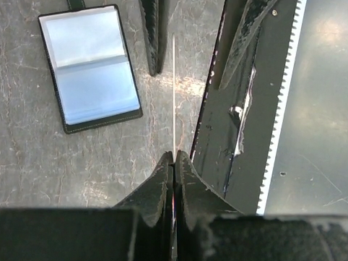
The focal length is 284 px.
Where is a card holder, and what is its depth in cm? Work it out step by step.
Pixel: (91, 68)
Edge pixels: (49, 64), (126, 46)
Size in the image = sqrt((126 - 49)**2 + (64 - 46)**2) = 79 px
Actual size ~ 10.2 cm
Depth = focal length * actual size / size in the image = 284 * 10.2 / 79 = 36.7 cm
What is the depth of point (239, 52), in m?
0.109
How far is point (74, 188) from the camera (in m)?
0.369
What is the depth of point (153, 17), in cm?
9.9
